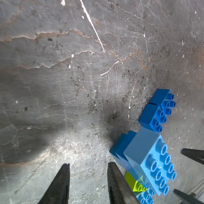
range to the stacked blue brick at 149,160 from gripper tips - 5.3 cm
